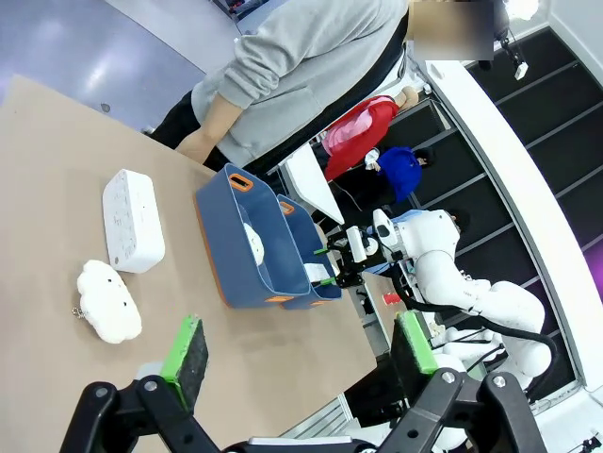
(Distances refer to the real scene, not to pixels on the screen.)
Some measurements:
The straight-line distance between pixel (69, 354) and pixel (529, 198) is 183.4 inches.
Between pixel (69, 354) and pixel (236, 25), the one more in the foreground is pixel (69, 354).
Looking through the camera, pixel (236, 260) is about 23.0 inches away.
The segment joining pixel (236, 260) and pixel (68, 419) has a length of 15.0 inches.
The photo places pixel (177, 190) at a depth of 24.4 inches.
